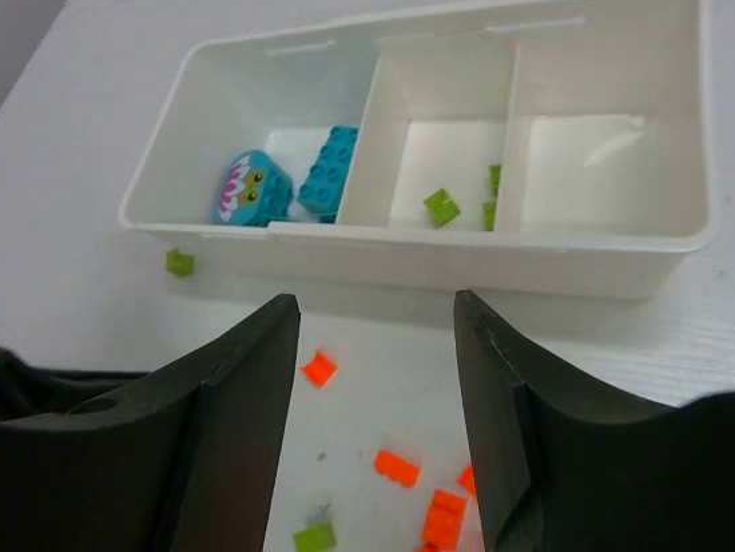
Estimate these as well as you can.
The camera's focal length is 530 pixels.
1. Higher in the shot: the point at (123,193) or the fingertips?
the point at (123,193)
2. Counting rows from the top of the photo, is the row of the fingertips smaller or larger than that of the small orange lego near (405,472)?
smaller
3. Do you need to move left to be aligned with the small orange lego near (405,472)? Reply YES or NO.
NO
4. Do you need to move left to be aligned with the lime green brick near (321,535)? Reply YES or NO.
YES
